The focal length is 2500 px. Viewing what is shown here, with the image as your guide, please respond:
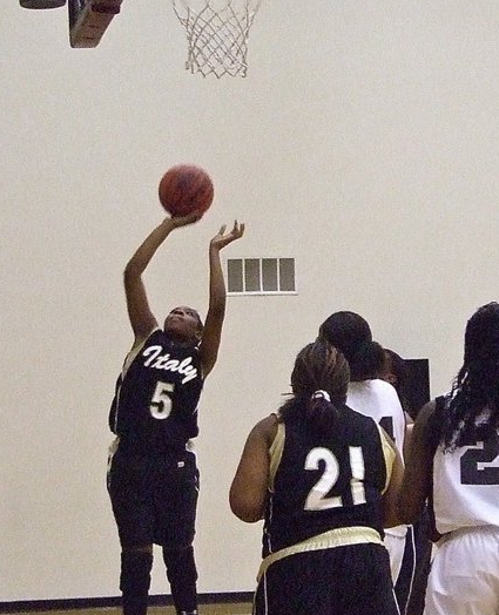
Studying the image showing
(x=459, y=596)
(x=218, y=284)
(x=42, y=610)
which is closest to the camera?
(x=459, y=596)

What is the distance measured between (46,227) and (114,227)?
539 mm

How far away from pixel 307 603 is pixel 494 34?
13.8 metres

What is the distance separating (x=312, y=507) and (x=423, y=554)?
3792 millimetres

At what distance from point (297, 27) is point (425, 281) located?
7.67ft

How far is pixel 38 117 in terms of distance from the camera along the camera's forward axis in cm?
1992

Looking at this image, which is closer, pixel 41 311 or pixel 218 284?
pixel 218 284

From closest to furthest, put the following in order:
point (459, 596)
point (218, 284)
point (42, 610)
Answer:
point (459, 596) → point (218, 284) → point (42, 610)

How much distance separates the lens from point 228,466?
65.9 ft

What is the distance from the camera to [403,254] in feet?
67.8

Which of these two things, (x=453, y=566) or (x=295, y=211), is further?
(x=295, y=211)

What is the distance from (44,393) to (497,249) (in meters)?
4.06

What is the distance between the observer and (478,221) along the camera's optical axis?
20886 millimetres

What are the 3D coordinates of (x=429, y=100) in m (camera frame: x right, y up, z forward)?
(1.50, 1.73, 20.86)

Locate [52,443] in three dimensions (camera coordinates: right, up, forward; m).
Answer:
(-1.55, -1.07, 19.71)

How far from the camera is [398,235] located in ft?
67.8

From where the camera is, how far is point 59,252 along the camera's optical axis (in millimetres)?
19841

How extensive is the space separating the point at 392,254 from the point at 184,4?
8.75ft

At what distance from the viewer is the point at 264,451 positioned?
781 cm

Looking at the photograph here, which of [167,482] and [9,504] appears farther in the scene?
[9,504]

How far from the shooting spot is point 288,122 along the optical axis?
2049 cm

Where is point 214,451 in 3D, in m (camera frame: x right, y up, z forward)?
(-0.28, -1.16, 20.10)

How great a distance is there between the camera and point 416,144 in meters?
20.8
